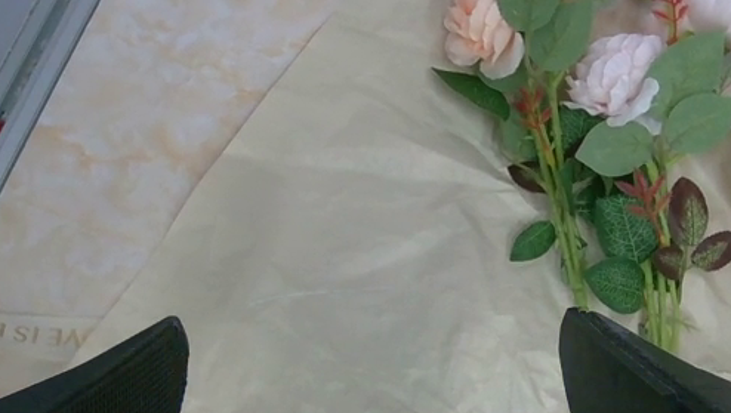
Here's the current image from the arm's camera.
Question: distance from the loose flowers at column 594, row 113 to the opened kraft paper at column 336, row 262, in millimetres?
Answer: around 163 mm

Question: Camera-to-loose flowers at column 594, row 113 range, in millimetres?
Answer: around 348 mm

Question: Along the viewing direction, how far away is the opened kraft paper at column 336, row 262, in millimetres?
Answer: around 353 mm

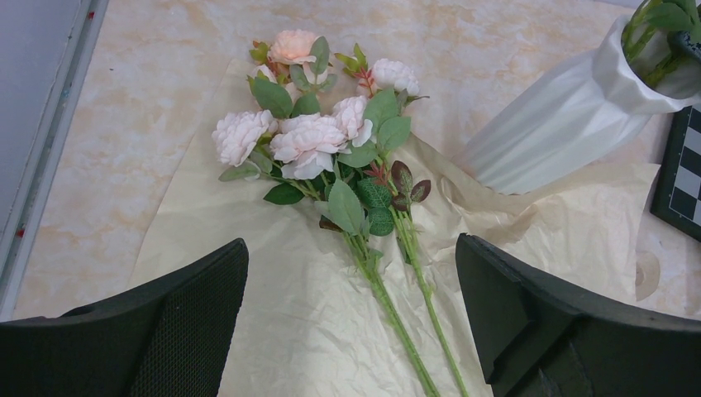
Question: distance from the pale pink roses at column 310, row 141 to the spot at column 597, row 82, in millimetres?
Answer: around 226 mm

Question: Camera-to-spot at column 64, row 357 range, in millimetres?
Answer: around 54 mm

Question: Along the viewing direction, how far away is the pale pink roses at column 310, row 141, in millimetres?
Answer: around 332 mm

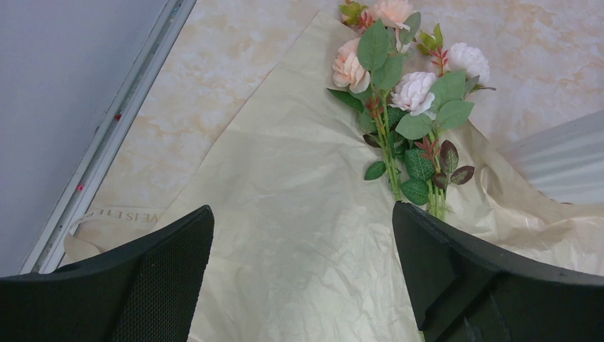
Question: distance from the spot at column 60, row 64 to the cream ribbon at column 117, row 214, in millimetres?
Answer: around 159 mm

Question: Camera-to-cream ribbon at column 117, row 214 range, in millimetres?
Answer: around 328 mm

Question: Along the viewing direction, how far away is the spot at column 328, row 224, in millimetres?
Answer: around 350 mm

